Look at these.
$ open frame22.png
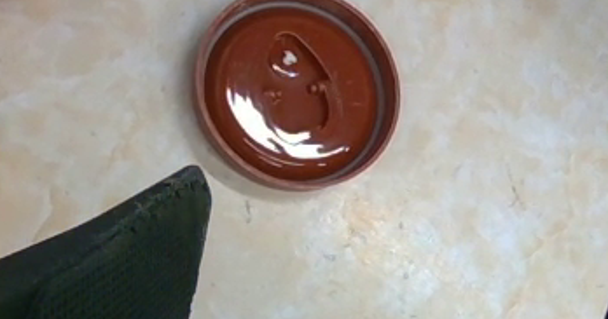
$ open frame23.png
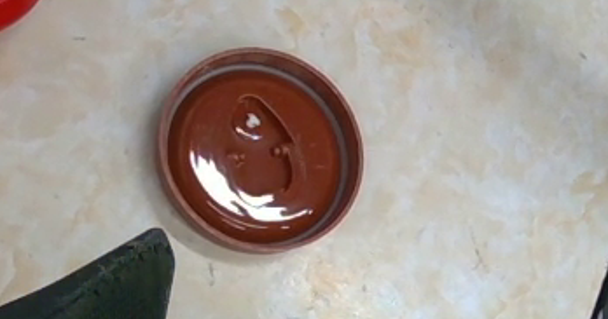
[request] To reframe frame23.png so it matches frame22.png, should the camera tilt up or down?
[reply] down
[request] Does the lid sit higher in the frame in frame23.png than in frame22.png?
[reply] no
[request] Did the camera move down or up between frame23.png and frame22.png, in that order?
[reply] down
